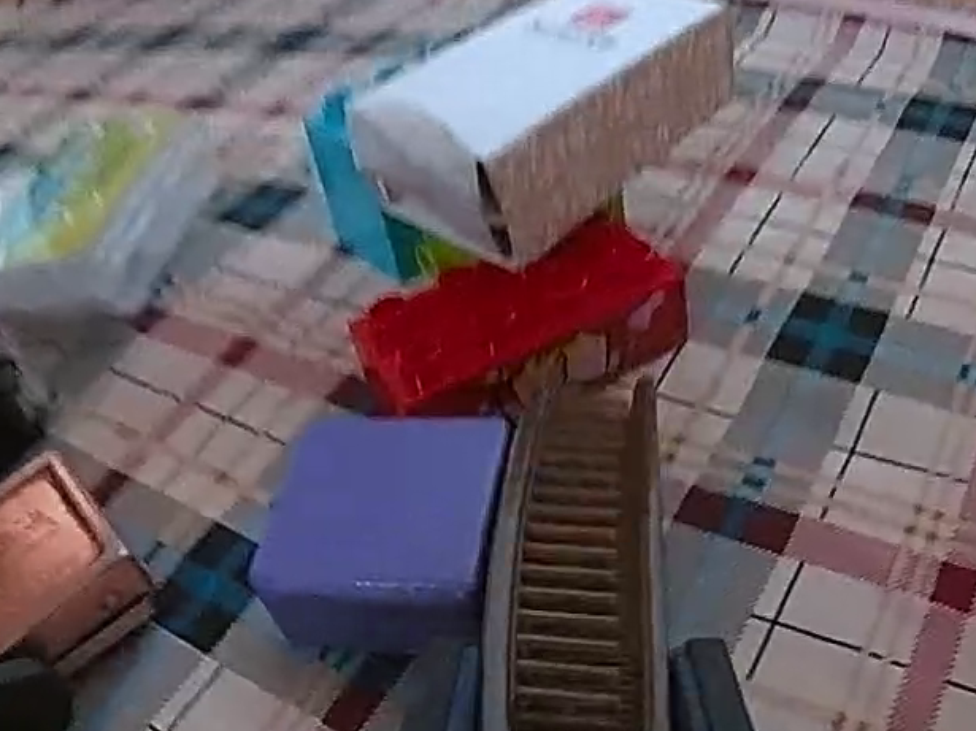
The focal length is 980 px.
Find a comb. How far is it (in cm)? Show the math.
Location: (576, 681)
Opposite edges: (483, 643), (662, 640)
Size in the image = sqrt((662 - 483)^2 + (643 - 640)^2) = 179 px
Actual size: about 2.1 cm
Depth = focal length * actual size / size in the image = 980 * 2.1 / 179 = 11.5 cm
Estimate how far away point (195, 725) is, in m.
0.153
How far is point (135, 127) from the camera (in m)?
0.262
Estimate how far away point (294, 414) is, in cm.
20.6
